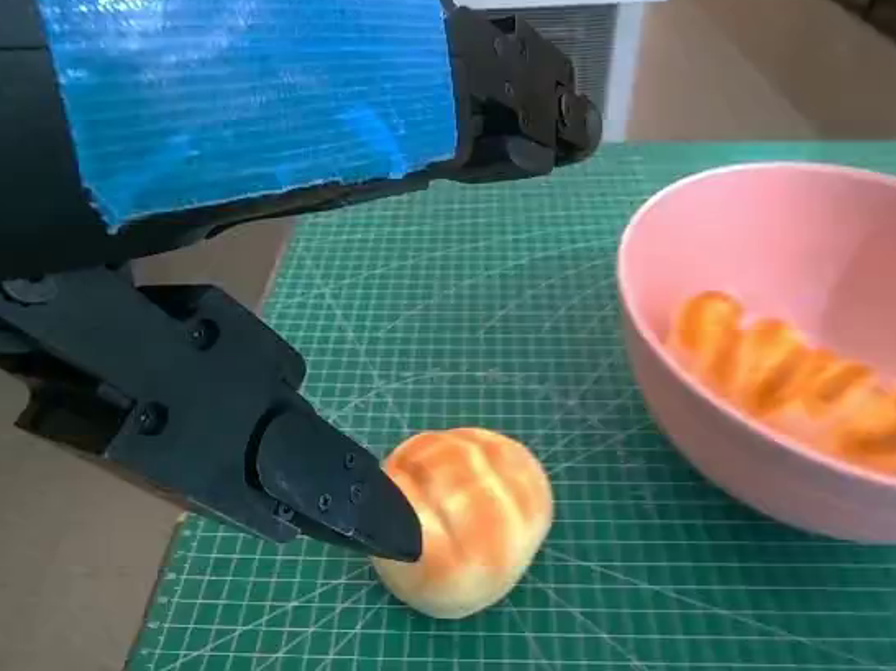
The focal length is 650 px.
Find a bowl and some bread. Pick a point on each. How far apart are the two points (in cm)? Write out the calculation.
Bowl: at (865, 260), depth ≈ 32.4 cm
Bread: at (476, 486), depth ≈ 23.9 cm
Gap in the image plane ≈ 21.8 cm
Depth gap = 32.4 - 23.9 = 8.5 cm
Distance = sqrt(gap in the image plane^2 + depth gap^2) = sqrt(21.8^2 + 8.5^2) = 23.4 cm
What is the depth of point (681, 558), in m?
0.27
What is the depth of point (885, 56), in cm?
205.3
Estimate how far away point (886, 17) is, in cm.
225.4
